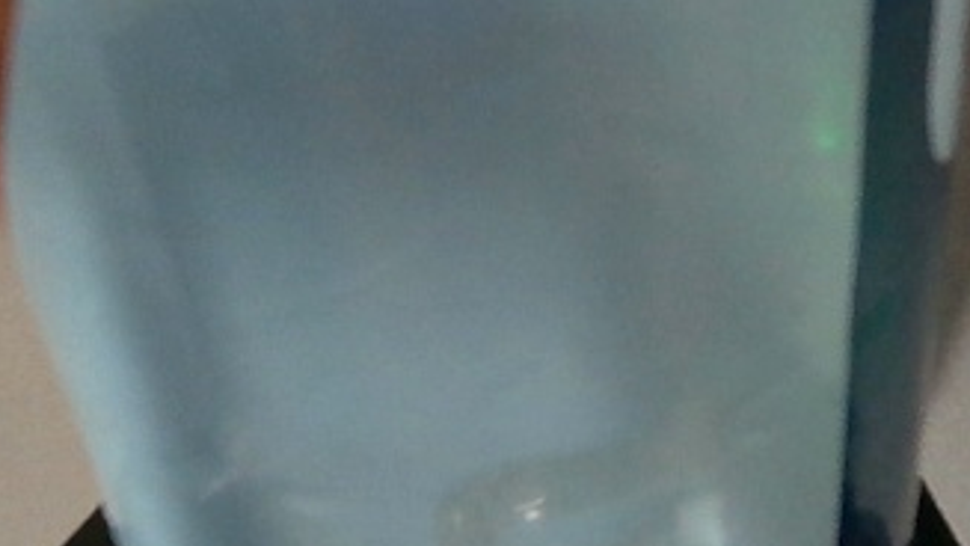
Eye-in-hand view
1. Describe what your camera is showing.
A blurry, pale blue, shiny-looking surface fills most of the view, with a dark strip along its right side and bits of a beige background at the edges.
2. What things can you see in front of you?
I can see a blurry pale blue object, a dark strip beside it, a beige background and small dark shapes in the bottom corners.
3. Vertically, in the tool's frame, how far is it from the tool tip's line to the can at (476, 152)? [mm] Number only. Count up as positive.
62
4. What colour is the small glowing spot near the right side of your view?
The small glowing spot is green.
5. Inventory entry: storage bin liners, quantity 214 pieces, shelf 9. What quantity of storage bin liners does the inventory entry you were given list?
The entry lists 214 pieces.
